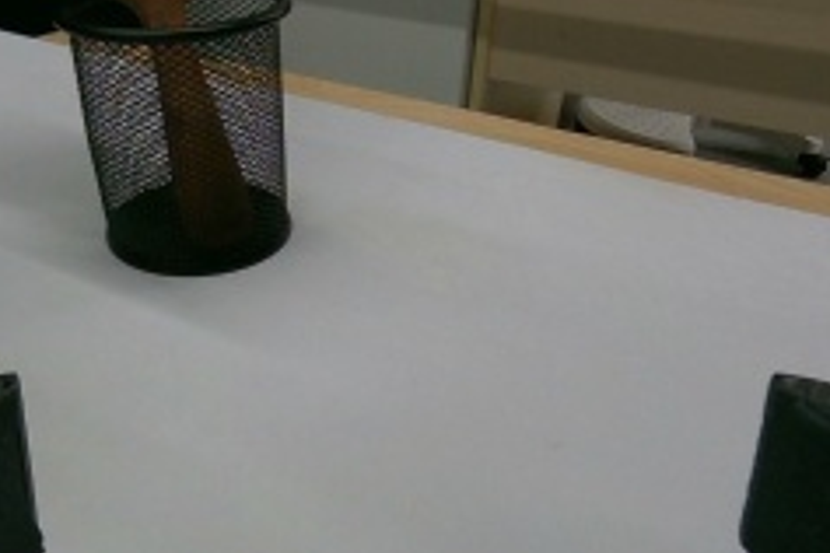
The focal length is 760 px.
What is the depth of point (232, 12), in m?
0.31
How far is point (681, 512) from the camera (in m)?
0.21
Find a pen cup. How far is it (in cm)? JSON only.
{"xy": [180, 85], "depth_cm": 27.4}
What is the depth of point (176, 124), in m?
0.28
